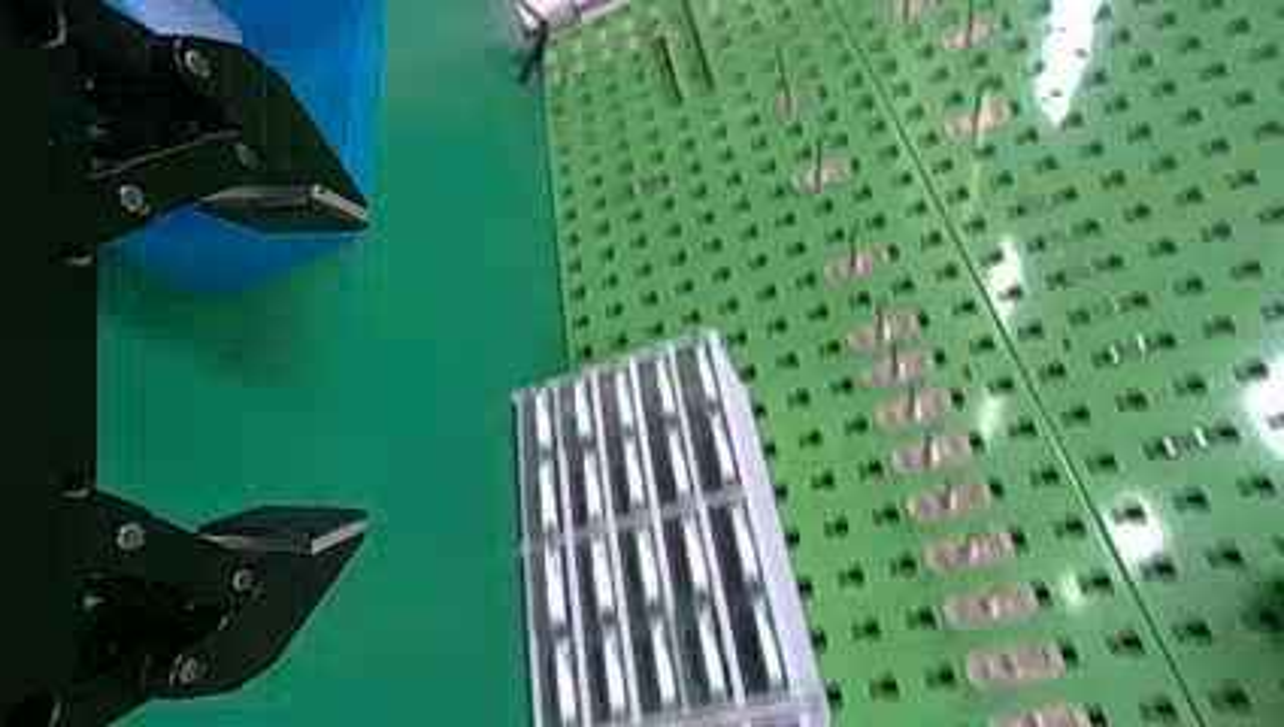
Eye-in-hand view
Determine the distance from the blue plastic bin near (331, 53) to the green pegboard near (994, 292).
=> 66.3 centimeters
